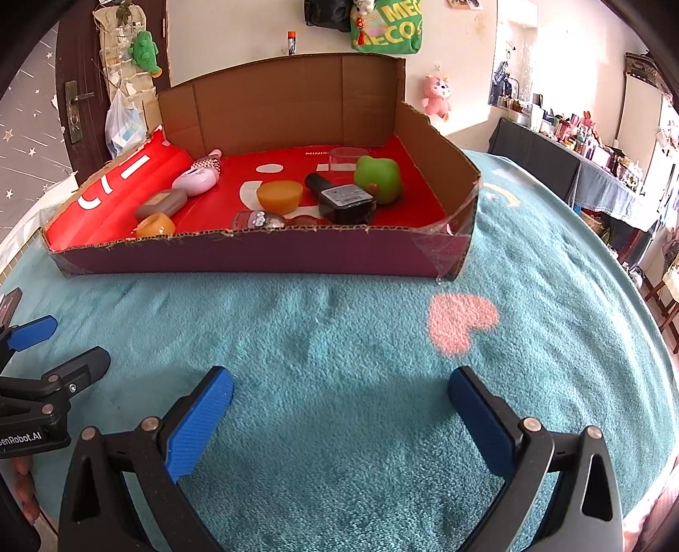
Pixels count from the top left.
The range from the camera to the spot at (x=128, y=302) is 5.5 inches.
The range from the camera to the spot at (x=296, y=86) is 10.8 inches.
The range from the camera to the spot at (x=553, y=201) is 10.5 inches.
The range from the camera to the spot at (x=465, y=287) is 5.9 inches.
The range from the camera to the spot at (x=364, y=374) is 4.4 inches.
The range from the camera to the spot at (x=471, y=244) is 7.2 inches.
